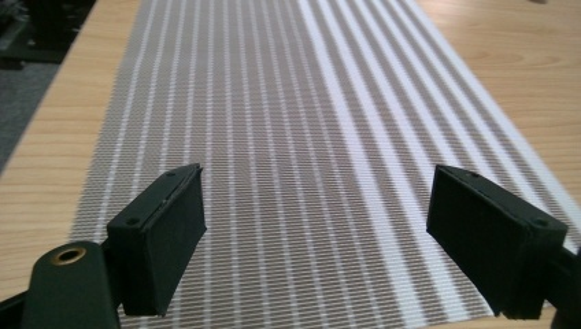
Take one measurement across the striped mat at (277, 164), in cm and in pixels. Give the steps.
Real size ≈ 30.1 cm
Opposite edges: (92, 164), (544, 164)
Size in pixels = 544 − 92 = 452 px
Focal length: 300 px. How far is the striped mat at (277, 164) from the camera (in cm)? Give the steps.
Depth = focal length × real size / size in pixels = 300 × 30.1 / 452 = 20.0 cm
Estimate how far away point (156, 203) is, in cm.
7.2
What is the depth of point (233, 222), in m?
0.154
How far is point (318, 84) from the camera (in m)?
0.233
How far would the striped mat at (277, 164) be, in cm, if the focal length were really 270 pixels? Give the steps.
Depth = focal length × real size / size in pixels = 270 × 30.1 / 452 = 18.0 cm
